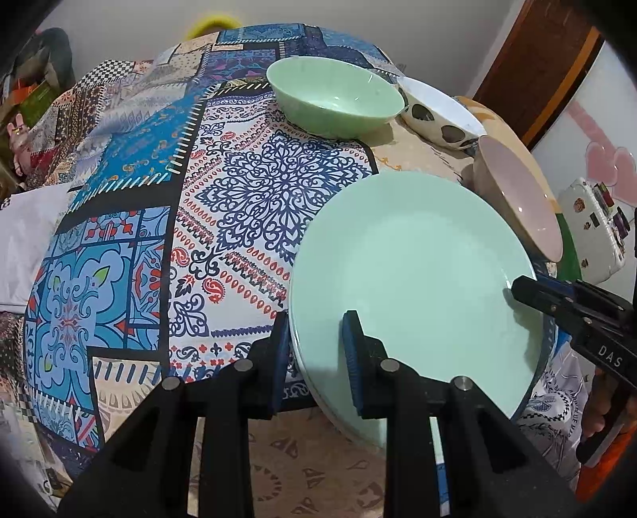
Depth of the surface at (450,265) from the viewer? Somewhere near 14.6 cm.
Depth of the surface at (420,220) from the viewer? Somewhere near 15.3 cm.
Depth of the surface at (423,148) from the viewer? Somewhere near 22.9 cm.
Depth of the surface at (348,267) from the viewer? Somewhere near 12.9 cm.
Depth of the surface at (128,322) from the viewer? Somewhere near 11.7 cm.
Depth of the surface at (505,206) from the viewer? Somewhere near 14.9 cm.
